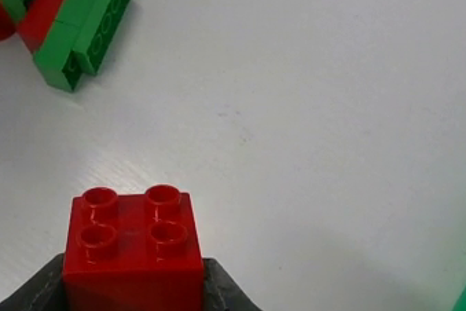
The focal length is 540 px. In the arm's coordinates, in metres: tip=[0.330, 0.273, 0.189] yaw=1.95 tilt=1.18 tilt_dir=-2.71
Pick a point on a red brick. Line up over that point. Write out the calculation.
Red brick: at (132, 253)
Spot straight below the gripper: (137, 269)
Error right in the image: about 0.002 m
Error up in the image: about 0.000 m
Image right, in the arm's axes = (cos(yaw), sin(yaw)) = (cos(1.95), sin(1.95)) = (-0.370, 0.929)
Image up, in the arm's axes = (-sin(yaw), cos(yaw)) = (-0.929, -0.370)
Move = error right * image right + error up * image up = 0.002 * (-0.370, 0.929) + 0.000 * (-0.929, -0.370) = (-0.001, 0.002) m
Goal = tip + move = (0.330, 0.273) + (-0.001, 0.002) = (0.329, 0.275) m
Length of the move = sqrt((-0.001)^2 + 0.002^2) = 0.002 m
Lined up before moving (within 0.02 m)? 0.002 < 0.02, so yes
